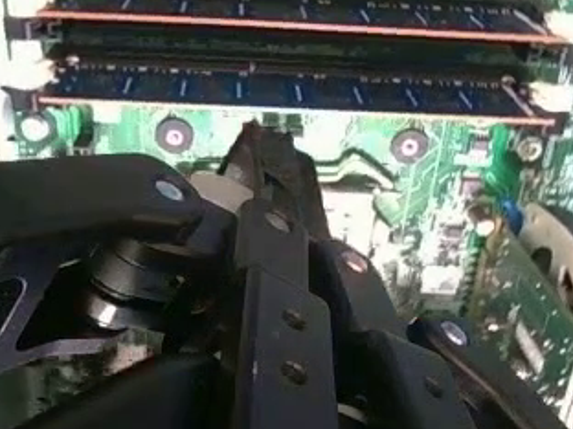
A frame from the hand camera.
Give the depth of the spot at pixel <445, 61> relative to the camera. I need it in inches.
About 8.4 in
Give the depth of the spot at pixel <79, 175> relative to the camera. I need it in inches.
About 3.9 in
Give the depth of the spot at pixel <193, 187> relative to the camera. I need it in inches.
About 4.6 in
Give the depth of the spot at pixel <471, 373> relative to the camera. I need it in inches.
About 4.4 in
